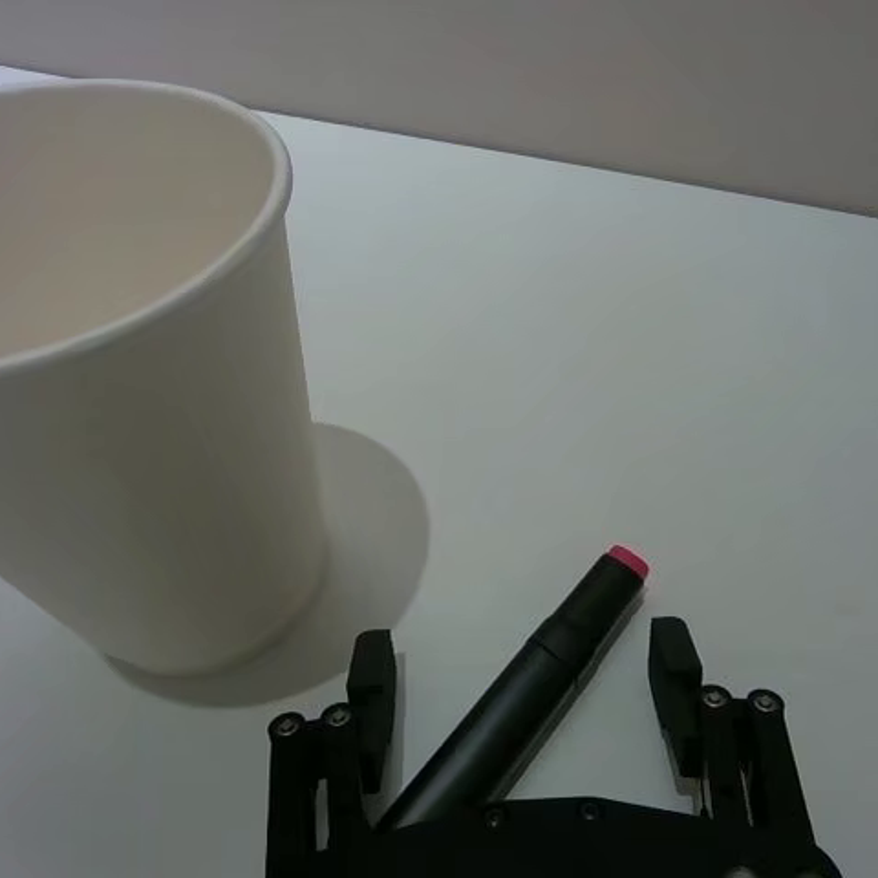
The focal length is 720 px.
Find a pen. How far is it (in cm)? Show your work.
Position in the image: (487, 750)
Edges: (494, 680), (550, 727)
Apparent span = √((550 − 494)² + (727 − 680)²) = 73 px
True span ≈ 2.0 cm
Depth = focal length × true span / apparent span = 720 × 2.0 / 73 = 19.7 cm
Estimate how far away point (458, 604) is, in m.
0.225
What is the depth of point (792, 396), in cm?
26.3
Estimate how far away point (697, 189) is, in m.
0.332
